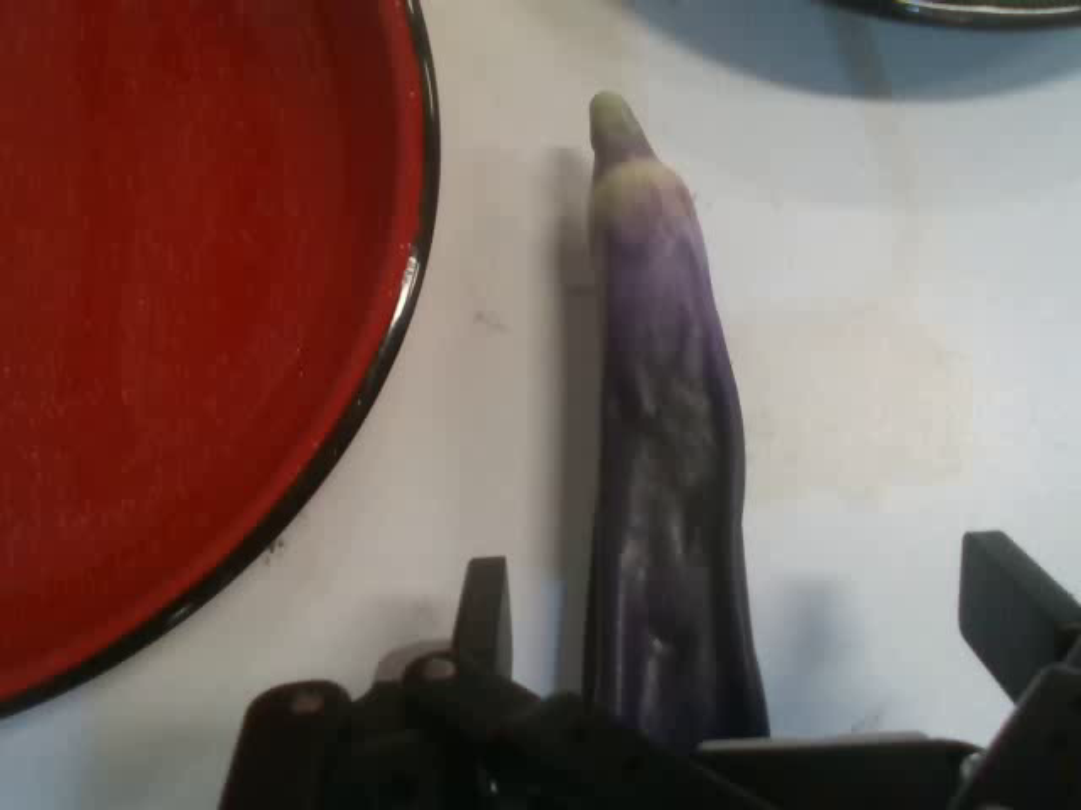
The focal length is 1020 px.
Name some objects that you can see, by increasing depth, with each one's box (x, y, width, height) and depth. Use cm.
1. purple eggplant: [583, 93, 186, 660]; 20.0 cm
2. red plate: [0, 0, 437, 712]; 24.0 cm

